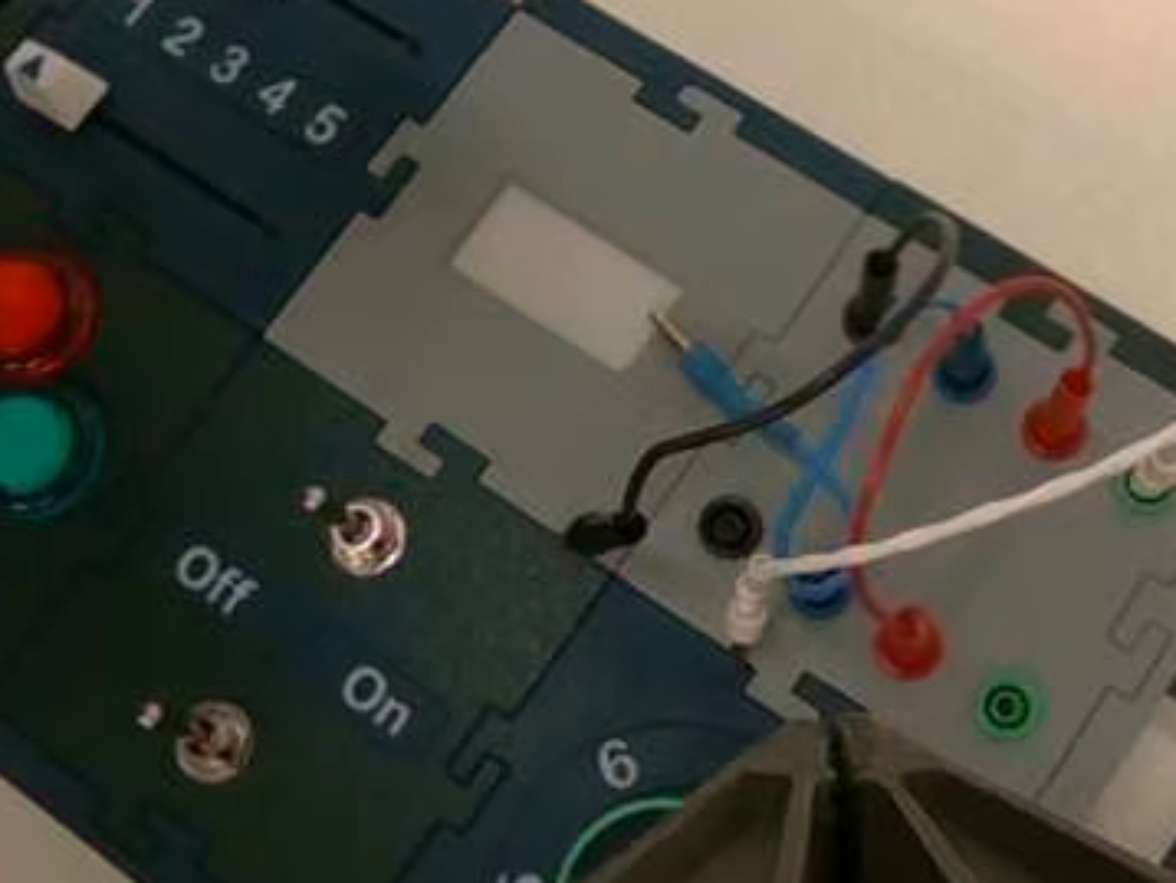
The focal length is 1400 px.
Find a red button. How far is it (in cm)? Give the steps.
Pixel: (31, 293)
Edges: (27, 254), (27, 379)
Size in the image = 379 - 254 = 125 px
Real size: about 2.8 cm
Distance from the camera = focal length * real size / size in the image = 1400 * 2.8 / 125 = 31.4 cm
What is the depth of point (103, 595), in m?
0.30
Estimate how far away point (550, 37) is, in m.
0.33
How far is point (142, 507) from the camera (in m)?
0.31
